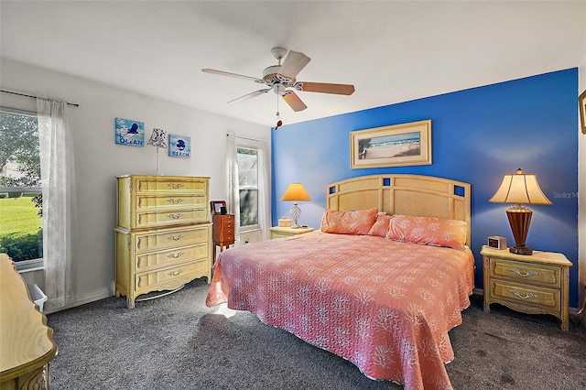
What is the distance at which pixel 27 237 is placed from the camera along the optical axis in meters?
2.85

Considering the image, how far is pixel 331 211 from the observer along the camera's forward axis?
4.11m

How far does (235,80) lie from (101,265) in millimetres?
2662

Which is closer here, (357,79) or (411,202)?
(357,79)

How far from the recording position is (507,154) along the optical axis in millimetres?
3154

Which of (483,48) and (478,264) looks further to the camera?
(478,264)

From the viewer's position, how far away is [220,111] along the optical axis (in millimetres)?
4344

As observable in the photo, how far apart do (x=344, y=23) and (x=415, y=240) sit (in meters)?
2.32

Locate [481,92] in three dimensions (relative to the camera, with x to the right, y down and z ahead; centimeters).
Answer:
(222, -120, 331)

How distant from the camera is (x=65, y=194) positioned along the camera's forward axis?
9.52ft

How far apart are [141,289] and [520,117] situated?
15.0 feet

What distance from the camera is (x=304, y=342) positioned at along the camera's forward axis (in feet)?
7.57

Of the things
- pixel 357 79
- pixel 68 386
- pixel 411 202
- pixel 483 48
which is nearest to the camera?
pixel 68 386

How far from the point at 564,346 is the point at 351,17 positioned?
3.03m

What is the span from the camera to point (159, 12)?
1933 millimetres

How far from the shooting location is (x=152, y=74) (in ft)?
9.73

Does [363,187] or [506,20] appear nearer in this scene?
[506,20]

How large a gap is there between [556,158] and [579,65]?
0.91m

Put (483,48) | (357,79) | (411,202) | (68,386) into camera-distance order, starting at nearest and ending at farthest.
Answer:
1. (68,386)
2. (483,48)
3. (357,79)
4. (411,202)

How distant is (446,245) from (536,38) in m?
1.96

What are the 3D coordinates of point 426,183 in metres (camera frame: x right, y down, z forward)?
(1.74, -0.15, 3.67)

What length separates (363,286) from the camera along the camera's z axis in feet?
6.03

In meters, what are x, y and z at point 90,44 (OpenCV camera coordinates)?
(-1.70, -1.26, 2.35)
